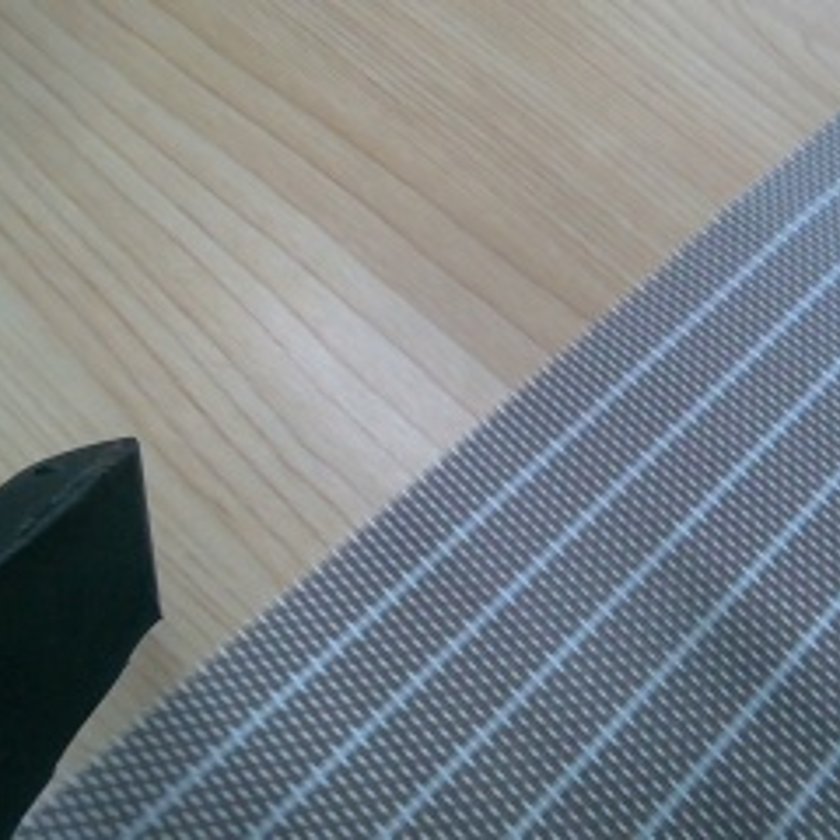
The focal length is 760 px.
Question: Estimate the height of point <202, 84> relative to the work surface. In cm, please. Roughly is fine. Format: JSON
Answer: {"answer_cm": 0}

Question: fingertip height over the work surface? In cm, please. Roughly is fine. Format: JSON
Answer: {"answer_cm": 2}

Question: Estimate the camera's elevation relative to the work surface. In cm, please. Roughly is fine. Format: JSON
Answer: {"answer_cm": 13}

